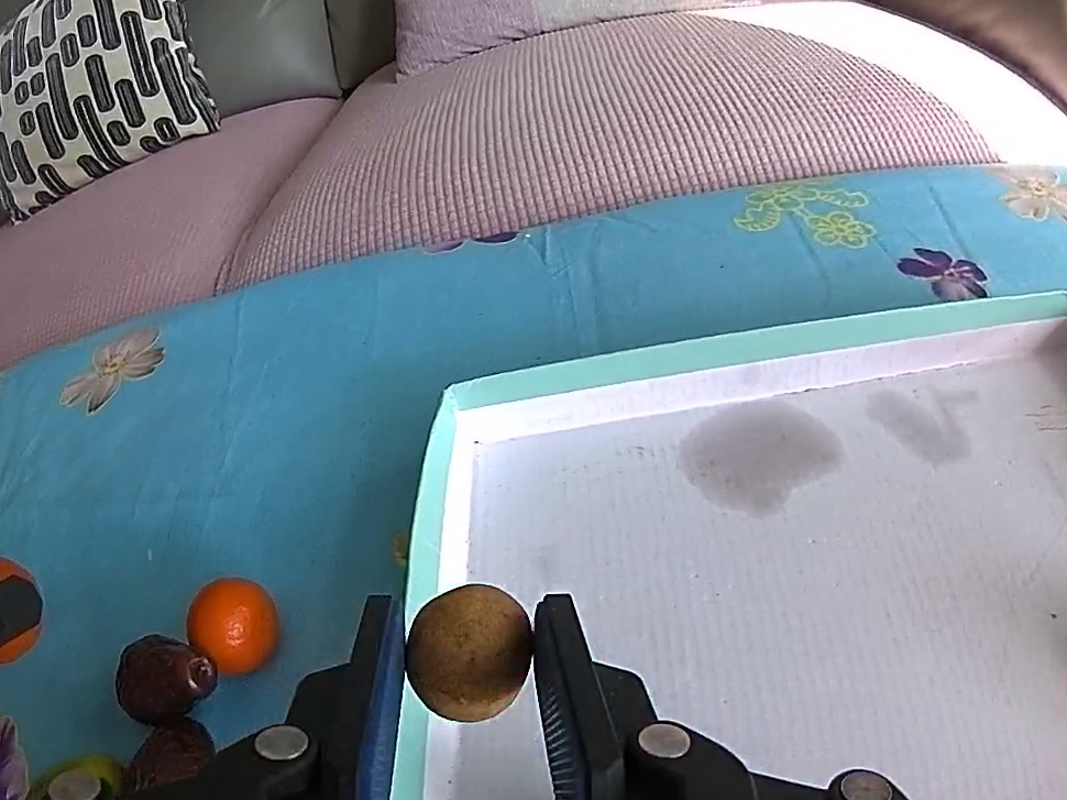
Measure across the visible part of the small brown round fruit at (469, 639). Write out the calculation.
Physical size ≈ 2.6 cm
Edges: (469, 584), (469, 721)
Apparent size = 721 − 584 = 137 px
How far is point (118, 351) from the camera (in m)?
0.428
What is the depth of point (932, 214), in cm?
28.9
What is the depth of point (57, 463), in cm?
36.2
